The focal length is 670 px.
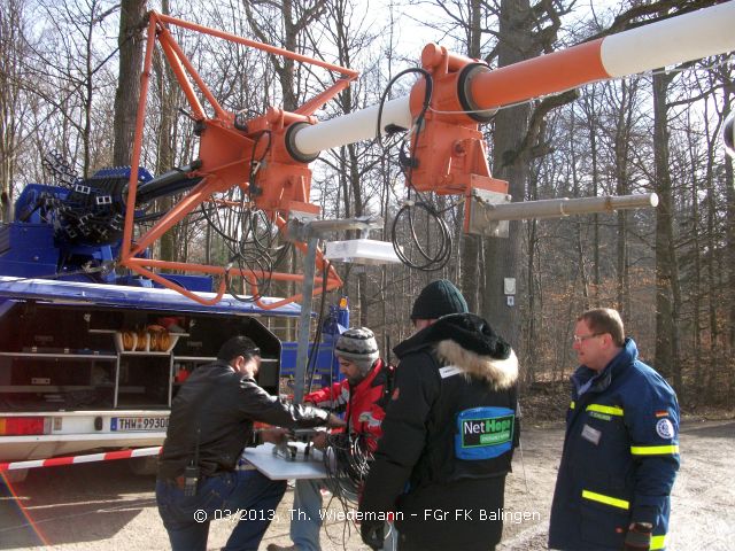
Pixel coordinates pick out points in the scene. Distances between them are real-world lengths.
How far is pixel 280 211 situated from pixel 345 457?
189 cm

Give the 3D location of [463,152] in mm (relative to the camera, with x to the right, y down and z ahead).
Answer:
(490, -631, 3449)

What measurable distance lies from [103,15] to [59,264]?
7.55m

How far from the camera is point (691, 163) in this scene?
738 inches

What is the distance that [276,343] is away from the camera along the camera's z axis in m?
7.48

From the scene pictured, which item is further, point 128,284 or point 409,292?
point 409,292

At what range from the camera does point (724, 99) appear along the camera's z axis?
58.5 ft

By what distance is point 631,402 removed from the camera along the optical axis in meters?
3.17

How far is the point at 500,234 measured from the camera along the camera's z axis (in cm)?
337

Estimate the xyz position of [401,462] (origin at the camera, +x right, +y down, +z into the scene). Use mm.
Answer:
(141, 779, 2816)

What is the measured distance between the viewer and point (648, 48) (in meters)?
2.69

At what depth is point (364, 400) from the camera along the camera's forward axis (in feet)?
14.3

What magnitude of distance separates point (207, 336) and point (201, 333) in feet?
0.25

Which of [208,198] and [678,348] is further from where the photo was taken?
[678,348]

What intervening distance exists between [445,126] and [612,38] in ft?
2.98

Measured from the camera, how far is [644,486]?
9.91 feet

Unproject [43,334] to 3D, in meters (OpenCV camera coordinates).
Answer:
(-3.22, 0.59, 6.71)

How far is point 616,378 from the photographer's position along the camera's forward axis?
333 centimetres

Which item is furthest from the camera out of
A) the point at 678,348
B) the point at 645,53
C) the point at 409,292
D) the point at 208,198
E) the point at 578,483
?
the point at 409,292

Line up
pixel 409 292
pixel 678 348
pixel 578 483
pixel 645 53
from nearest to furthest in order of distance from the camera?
pixel 645 53, pixel 578 483, pixel 678 348, pixel 409 292

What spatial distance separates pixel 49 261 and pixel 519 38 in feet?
25.5

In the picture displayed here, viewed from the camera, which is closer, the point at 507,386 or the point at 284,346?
the point at 507,386

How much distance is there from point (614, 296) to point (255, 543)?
1840cm
